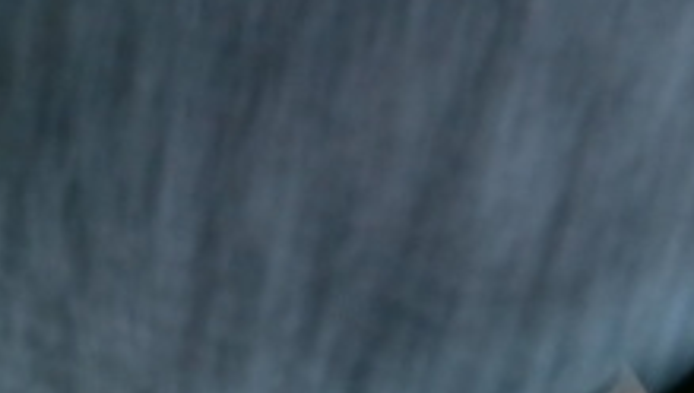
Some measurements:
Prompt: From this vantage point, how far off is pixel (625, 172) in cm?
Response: 7.0 cm.

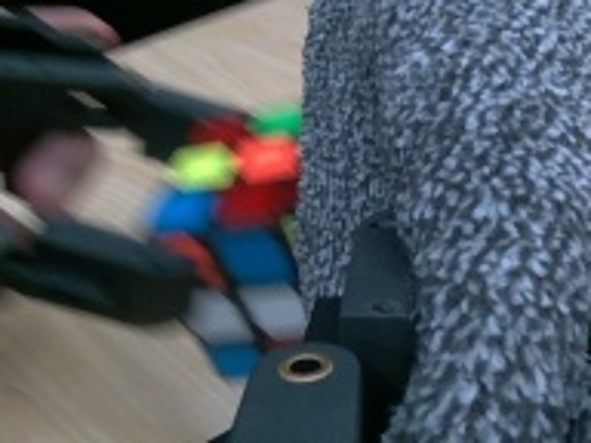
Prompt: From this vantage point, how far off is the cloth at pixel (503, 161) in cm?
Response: 7.5 cm.

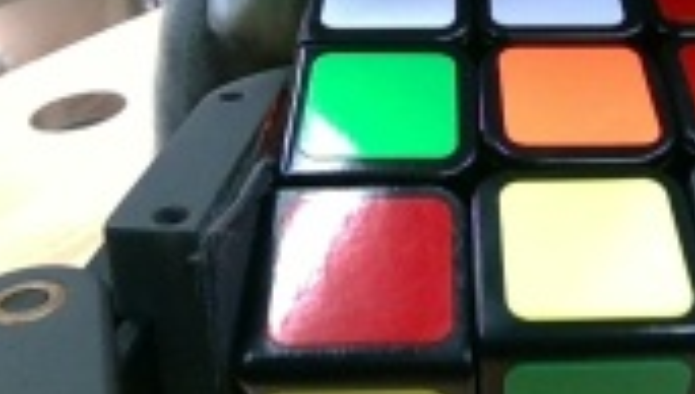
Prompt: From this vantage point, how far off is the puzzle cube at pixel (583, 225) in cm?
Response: 7.7 cm.

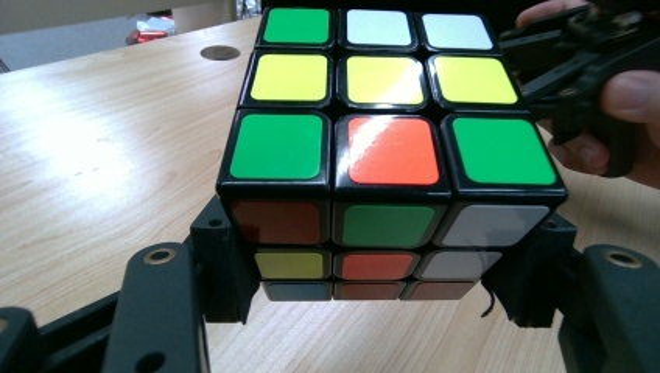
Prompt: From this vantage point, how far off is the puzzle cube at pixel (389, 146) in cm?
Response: 6.7 cm.

